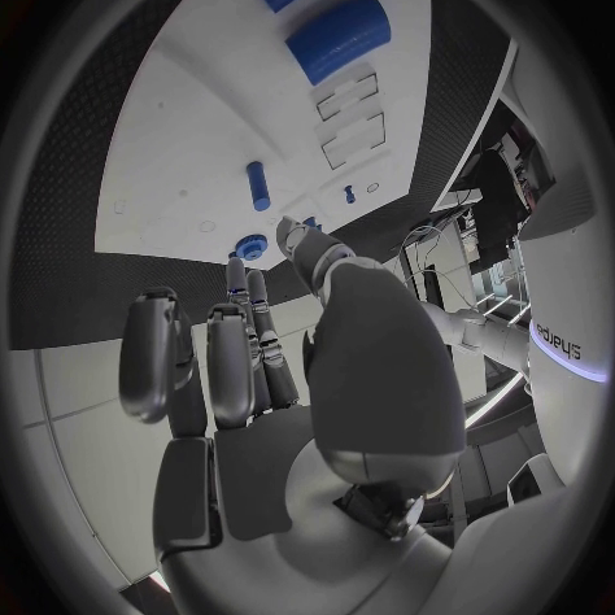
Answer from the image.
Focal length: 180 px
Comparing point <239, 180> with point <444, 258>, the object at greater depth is point <444, 258>.
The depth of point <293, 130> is 13cm.
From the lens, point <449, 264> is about 112cm away.
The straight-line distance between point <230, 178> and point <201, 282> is 29cm.
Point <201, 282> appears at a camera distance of 38cm.
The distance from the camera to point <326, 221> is 32cm.
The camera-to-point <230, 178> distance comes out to 16cm.
